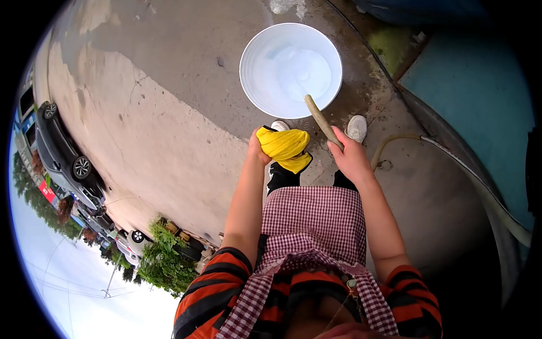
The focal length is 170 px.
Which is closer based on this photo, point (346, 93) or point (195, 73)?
point (346, 93)

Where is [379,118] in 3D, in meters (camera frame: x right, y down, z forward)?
(0.545, -0.261, 0.722)

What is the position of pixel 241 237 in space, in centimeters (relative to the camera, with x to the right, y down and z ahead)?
(-5.9, 13.2, 32.0)

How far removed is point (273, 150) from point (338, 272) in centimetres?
31.7

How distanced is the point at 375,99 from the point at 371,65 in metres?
0.175

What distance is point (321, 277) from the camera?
0.680 feet

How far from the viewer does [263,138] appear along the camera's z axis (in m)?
0.447

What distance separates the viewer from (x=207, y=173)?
54.40 inches

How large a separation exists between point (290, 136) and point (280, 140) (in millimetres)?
28

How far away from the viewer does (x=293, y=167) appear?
0.478 m

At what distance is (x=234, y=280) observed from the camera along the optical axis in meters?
0.192

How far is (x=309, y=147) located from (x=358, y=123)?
1.076 ft

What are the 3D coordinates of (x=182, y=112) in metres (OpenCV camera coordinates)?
(-0.625, -0.404, 1.067)

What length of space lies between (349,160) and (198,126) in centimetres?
107.5

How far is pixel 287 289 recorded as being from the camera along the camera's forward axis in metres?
0.203

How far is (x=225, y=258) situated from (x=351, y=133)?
0.761 metres

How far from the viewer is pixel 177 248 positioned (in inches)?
114.42

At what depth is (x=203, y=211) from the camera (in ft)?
6.127

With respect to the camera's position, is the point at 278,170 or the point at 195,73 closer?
the point at 278,170

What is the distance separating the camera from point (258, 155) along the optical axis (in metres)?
0.447
